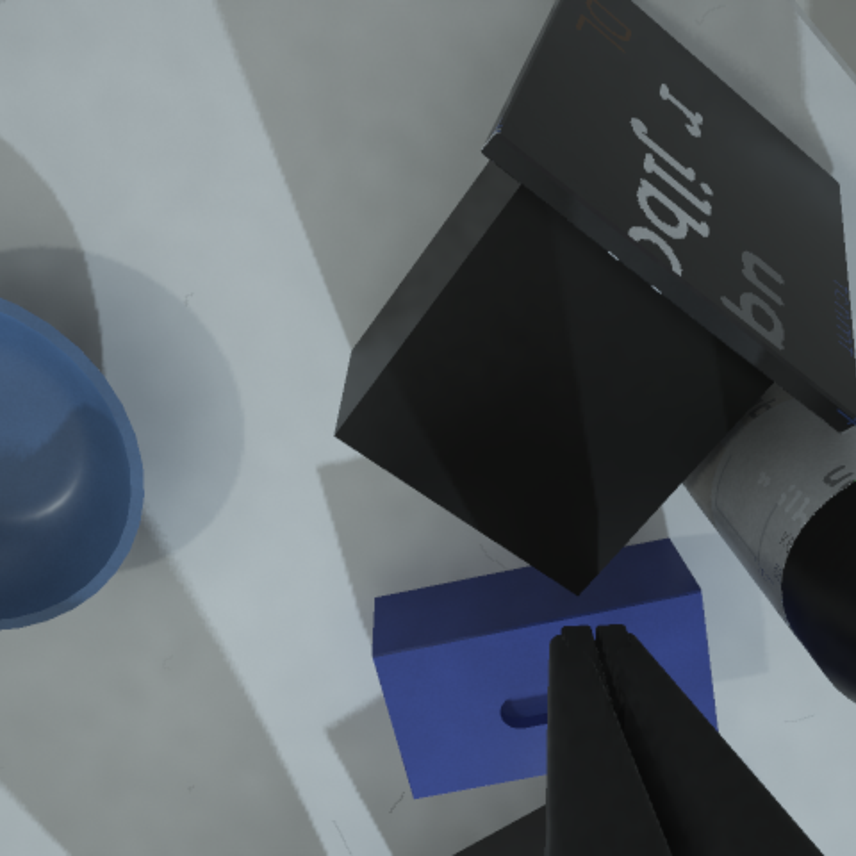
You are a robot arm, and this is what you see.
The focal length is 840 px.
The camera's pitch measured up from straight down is 21°.
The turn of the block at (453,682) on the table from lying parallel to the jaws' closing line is 10°.
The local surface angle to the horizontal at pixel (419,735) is 0°.
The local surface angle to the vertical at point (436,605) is 0°.
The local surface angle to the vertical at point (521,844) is 0°.
